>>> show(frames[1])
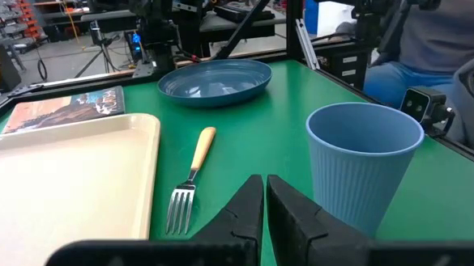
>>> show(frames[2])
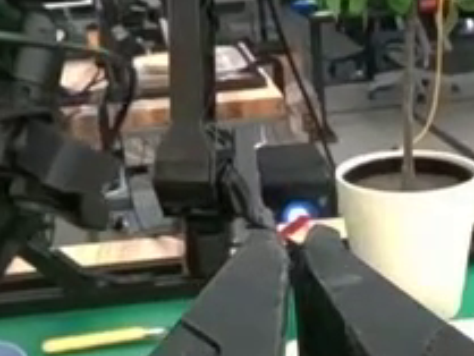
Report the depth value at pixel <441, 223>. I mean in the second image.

23.9 inches

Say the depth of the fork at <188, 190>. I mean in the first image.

13.9 inches

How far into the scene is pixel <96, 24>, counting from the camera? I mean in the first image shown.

44.9 inches

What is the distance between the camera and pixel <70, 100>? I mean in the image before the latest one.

28.2 inches

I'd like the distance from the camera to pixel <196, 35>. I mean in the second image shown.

27.5 inches

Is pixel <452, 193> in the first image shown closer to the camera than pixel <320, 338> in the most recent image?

no

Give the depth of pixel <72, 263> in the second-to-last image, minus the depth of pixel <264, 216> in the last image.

-29.7 inches

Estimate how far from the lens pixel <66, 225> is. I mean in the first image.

13.5 inches

